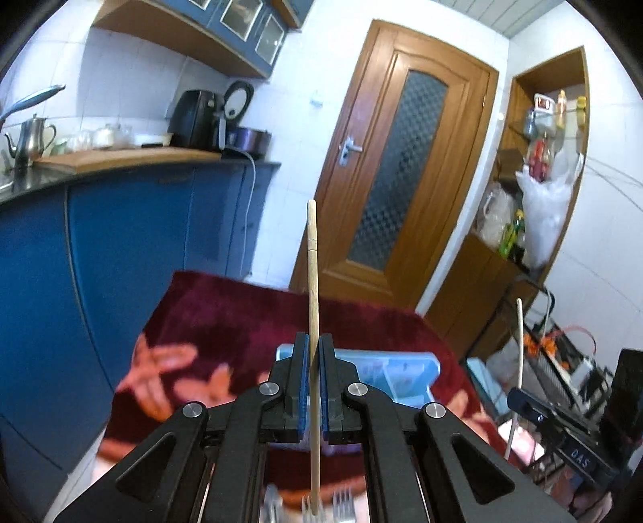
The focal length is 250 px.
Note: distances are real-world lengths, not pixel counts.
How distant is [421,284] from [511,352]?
3.143 feet

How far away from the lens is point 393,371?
0.273m

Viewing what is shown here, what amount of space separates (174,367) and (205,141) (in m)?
0.985

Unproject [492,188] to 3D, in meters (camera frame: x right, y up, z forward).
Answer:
(0.940, 0.464, 1.022)

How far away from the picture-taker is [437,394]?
0.360 meters

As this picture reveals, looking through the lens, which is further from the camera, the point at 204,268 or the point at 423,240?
the point at 423,240

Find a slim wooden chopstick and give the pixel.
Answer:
(312,282)

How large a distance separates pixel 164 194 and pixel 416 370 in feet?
2.422

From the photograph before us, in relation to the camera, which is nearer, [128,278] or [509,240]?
[128,278]

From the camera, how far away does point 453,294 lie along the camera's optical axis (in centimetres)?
118.3

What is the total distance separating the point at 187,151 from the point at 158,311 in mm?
641

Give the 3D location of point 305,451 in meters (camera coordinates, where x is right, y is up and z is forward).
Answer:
(-0.012, -0.199, 0.231)

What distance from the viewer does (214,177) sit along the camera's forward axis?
2.709 ft

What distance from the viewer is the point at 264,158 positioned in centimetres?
132.8

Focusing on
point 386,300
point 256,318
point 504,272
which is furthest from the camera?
point 386,300

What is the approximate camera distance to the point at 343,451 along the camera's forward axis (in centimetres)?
24.1

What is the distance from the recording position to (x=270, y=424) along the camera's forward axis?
0.213 ft

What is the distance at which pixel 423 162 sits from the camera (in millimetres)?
1230
